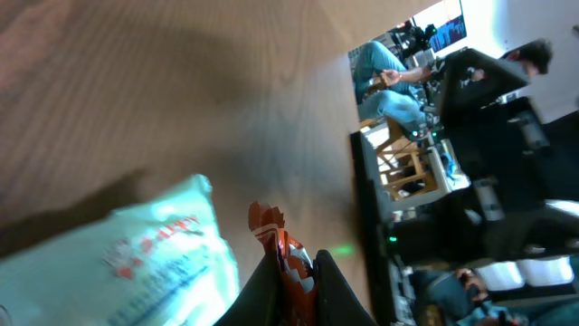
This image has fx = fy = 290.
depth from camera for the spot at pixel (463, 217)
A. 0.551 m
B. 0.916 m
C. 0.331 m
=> C
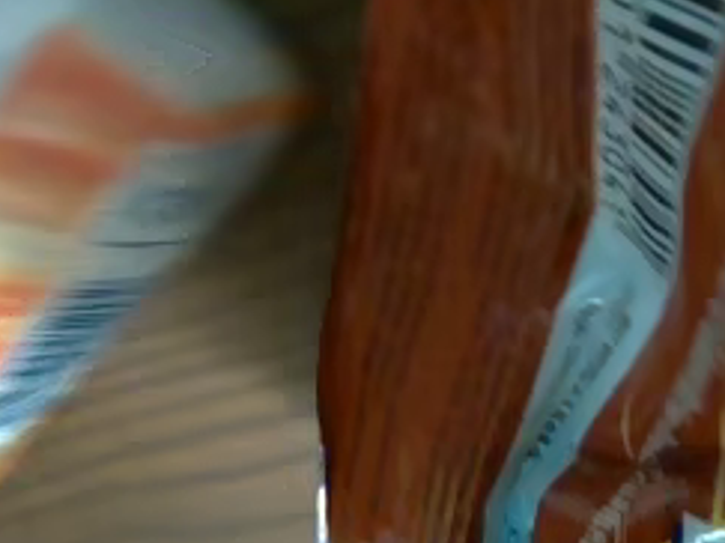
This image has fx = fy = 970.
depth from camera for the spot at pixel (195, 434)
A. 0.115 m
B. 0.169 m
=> A
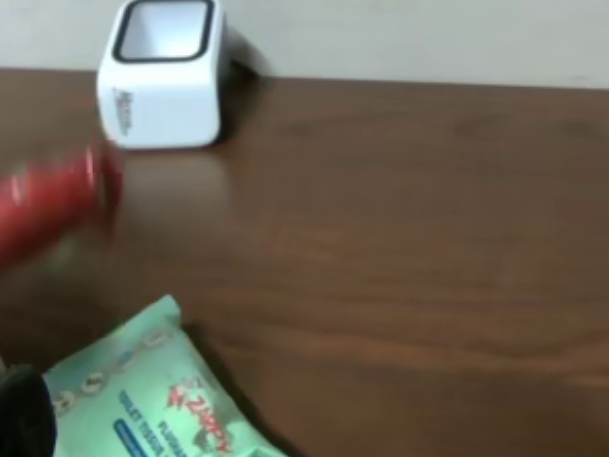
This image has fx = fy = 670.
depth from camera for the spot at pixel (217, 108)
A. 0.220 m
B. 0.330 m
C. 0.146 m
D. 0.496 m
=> D
